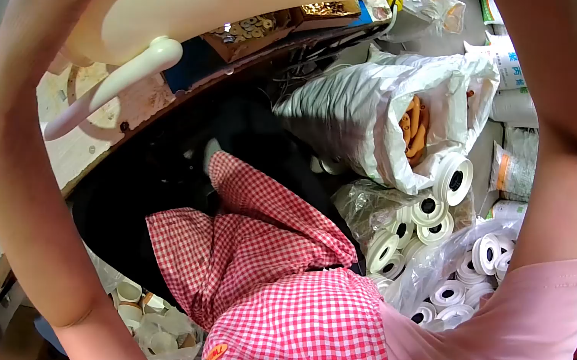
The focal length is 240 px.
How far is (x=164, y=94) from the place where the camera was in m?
0.278

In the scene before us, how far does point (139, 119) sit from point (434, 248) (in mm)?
1026

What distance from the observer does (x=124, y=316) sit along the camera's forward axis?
0.664 metres

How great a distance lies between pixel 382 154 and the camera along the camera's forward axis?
559mm

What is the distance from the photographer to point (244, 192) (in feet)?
1.391

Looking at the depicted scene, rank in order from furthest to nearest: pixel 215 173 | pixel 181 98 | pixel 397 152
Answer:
pixel 397 152, pixel 215 173, pixel 181 98

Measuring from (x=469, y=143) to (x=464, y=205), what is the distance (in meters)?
0.277

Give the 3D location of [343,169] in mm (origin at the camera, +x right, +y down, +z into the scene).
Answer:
(261, -52, 1102)

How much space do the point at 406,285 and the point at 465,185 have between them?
1.374 feet

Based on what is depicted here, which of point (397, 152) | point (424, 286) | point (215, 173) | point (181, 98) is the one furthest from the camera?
point (424, 286)

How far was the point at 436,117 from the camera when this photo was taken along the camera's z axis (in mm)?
651

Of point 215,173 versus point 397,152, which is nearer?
point 215,173

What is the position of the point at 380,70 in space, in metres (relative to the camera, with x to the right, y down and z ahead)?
(0.259, -0.314, 0.577)

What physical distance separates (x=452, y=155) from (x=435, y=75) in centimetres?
27.5

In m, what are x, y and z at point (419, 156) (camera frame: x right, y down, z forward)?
(0.470, -0.090, 0.748)

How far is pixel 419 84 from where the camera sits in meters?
0.454

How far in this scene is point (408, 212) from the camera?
2.526 feet

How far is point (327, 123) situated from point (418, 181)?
0.327m

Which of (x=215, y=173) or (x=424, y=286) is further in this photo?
(x=424, y=286)

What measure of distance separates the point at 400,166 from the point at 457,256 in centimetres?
66.1

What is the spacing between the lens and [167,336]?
638 mm

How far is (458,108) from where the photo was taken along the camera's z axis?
0.530 metres
